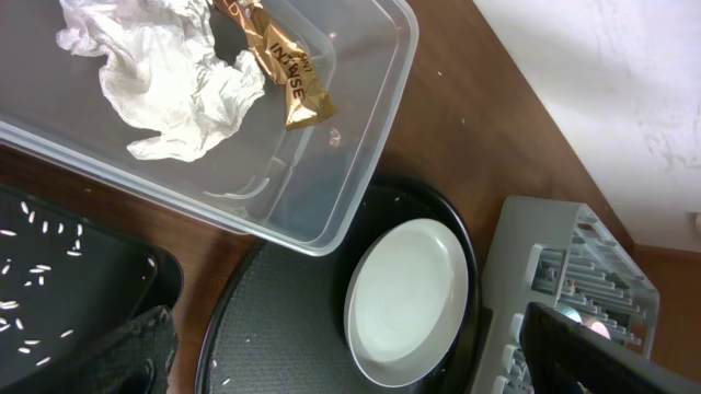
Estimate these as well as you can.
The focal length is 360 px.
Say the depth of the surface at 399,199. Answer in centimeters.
39.9 cm or so.
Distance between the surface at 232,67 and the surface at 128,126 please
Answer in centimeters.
approx 8.3 cm
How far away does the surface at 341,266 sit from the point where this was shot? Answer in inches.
It's about 14.1 in away.
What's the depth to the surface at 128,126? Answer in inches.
Somewhere near 9.5 in.
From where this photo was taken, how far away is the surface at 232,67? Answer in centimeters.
Roughly 26.1 cm.
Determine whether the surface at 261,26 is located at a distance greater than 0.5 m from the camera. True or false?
False.
